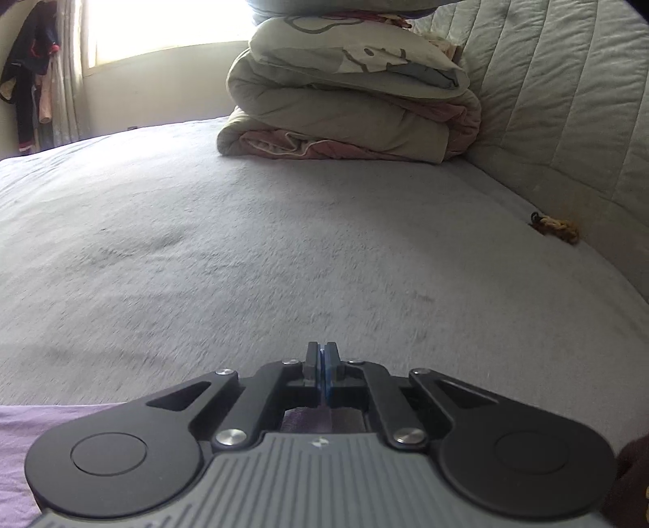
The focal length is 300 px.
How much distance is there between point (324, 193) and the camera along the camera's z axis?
38.3 centimetres

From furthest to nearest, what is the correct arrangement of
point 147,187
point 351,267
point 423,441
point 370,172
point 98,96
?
point 98,96 → point 370,172 → point 147,187 → point 351,267 → point 423,441

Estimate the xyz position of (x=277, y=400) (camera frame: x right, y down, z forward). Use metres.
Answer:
(-0.013, 0.036, 0.081)

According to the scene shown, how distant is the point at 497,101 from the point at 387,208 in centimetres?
46.0

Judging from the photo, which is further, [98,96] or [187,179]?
[98,96]

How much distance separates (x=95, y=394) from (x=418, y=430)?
17.7 cm

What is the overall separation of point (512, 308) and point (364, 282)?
127mm

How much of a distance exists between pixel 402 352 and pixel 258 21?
62.1 centimetres

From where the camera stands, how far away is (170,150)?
605 mm

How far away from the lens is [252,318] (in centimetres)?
19.7

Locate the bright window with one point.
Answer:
[162, 24]

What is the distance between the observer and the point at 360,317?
8.01 inches

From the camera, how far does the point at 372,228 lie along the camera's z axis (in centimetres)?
30.8

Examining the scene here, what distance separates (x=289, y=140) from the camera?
51.8 centimetres

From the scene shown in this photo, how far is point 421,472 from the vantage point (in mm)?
45

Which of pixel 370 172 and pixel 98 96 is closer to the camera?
pixel 370 172

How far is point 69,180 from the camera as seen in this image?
0.476 m

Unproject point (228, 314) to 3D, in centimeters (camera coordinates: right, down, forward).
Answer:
(-6.3, 2.7, 19.8)
